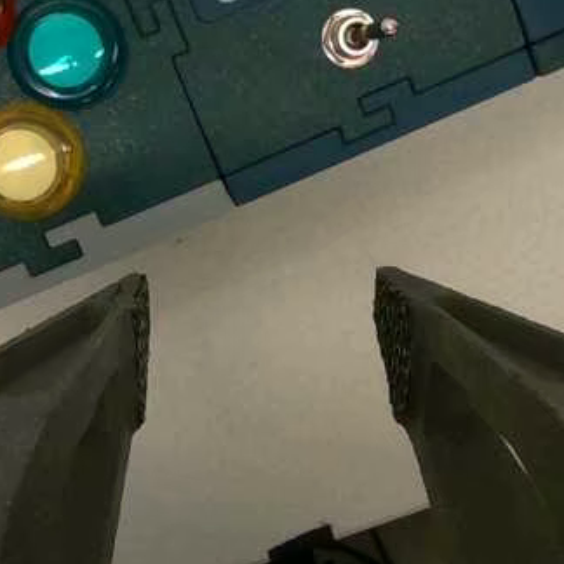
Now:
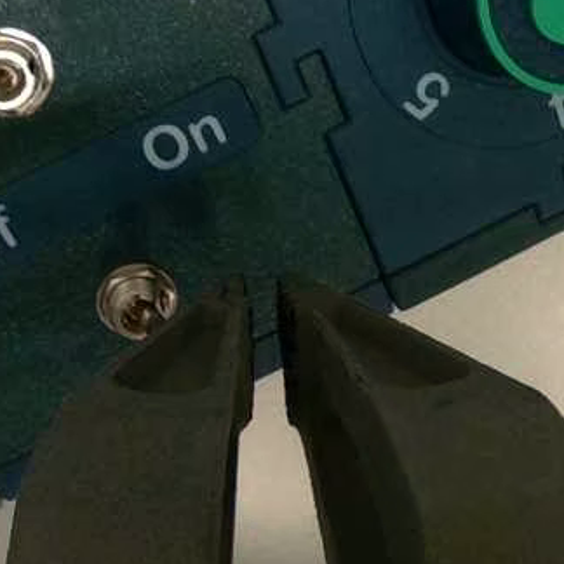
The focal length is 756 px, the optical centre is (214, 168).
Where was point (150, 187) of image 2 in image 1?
out of view
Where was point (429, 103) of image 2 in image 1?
out of view
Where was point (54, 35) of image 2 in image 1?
out of view
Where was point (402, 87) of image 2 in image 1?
out of view
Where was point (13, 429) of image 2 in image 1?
[249, 137]
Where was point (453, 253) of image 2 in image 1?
out of view
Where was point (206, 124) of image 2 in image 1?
out of view
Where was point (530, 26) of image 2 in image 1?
out of view
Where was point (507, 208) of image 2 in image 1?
out of view
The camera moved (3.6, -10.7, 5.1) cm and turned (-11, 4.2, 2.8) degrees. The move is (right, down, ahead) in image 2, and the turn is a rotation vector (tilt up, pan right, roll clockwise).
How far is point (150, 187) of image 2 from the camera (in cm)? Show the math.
In image 1: out of view, so can't triangulate
Depth by eye ≈ 14.9 cm
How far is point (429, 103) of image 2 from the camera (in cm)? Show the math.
In image 1: out of view, so can't triangulate
Depth by eye ≈ 15.4 cm
